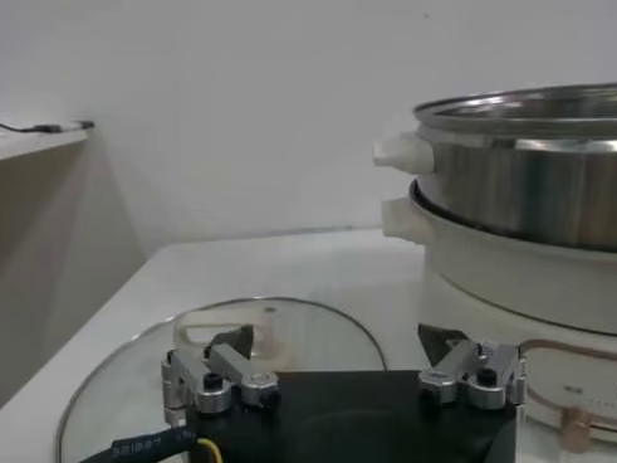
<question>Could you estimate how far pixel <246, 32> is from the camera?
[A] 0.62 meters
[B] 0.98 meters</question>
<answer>[A] 0.62 meters</answer>
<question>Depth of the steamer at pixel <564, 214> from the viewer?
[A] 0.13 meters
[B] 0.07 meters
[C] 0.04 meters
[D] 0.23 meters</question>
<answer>[D] 0.23 meters</answer>
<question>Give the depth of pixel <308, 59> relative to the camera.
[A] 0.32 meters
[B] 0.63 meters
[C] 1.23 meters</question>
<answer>[B] 0.63 meters</answer>
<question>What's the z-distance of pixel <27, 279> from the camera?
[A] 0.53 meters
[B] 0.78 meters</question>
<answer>[B] 0.78 meters</answer>
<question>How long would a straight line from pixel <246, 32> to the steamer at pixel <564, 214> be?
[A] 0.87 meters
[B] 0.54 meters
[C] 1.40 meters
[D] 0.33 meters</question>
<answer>[B] 0.54 meters</answer>
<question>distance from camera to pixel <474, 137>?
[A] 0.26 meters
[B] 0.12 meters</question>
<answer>[A] 0.26 meters</answer>
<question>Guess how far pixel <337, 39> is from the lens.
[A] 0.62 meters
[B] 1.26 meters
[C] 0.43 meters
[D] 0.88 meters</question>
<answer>[A] 0.62 meters</answer>
